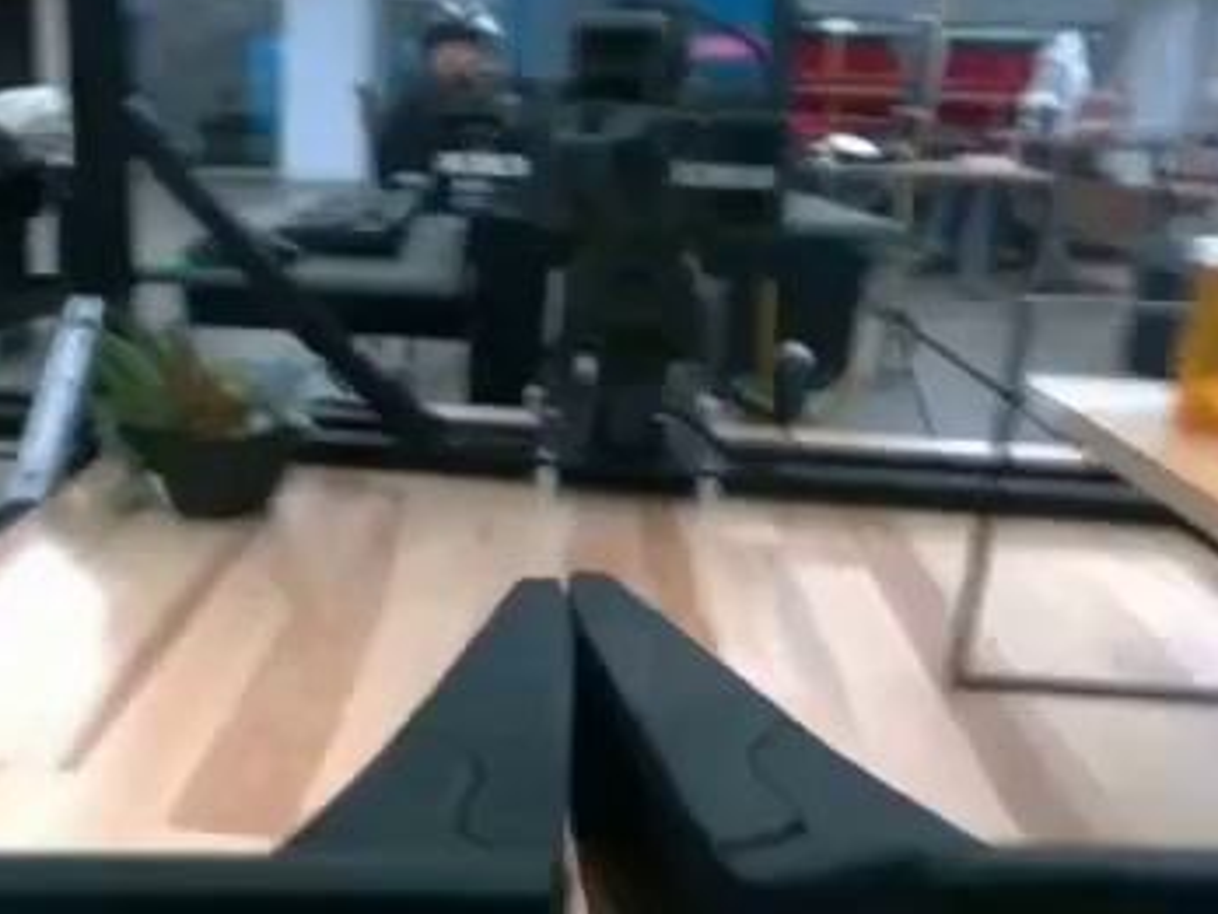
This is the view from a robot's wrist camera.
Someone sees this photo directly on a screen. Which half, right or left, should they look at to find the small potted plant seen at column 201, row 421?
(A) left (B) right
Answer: A
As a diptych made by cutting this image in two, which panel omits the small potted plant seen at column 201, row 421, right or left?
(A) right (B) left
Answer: A
